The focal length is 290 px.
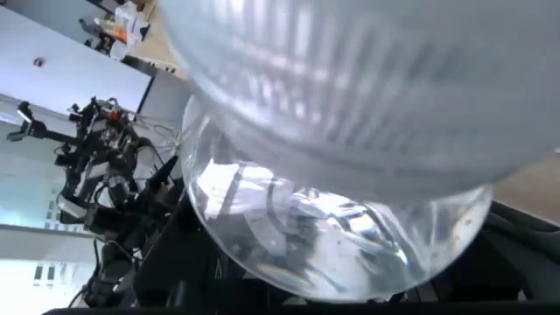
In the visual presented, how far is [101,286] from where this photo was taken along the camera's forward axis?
648mm

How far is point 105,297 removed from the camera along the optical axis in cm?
65.6
